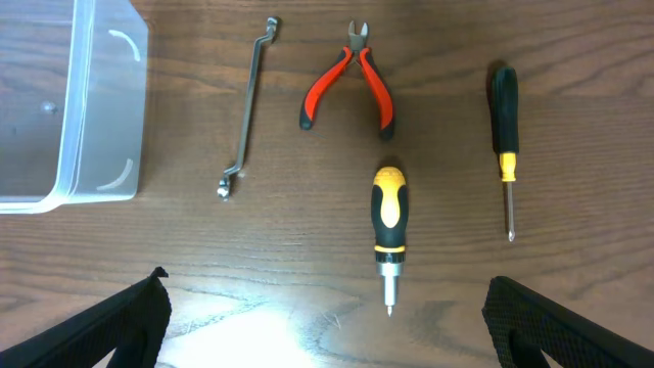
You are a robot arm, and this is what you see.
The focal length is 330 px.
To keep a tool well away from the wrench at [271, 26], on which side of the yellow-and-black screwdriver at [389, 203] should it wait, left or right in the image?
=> right
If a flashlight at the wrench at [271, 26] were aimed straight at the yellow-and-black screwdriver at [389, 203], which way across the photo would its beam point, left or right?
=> right
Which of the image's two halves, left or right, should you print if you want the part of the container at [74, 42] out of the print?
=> right
